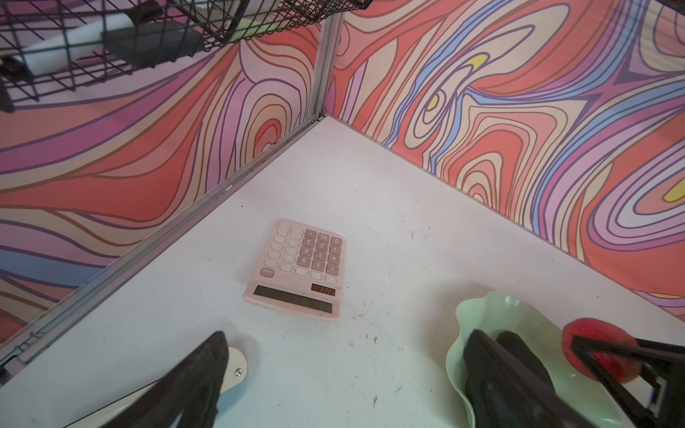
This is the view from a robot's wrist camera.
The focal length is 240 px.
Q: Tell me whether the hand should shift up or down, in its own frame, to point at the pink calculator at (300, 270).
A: down
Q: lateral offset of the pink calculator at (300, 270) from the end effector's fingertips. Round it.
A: left by 6cm
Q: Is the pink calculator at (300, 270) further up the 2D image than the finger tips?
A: yes
